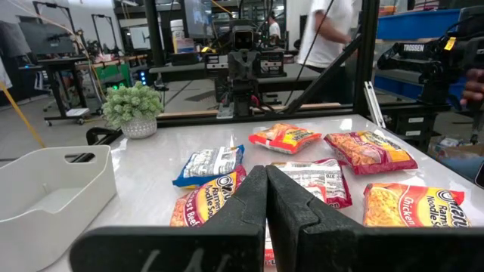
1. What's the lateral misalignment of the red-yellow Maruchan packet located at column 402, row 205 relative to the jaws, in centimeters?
It comes to 18.4 cm right.
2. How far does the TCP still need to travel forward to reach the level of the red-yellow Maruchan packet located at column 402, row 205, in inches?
Close to 6.1 in.
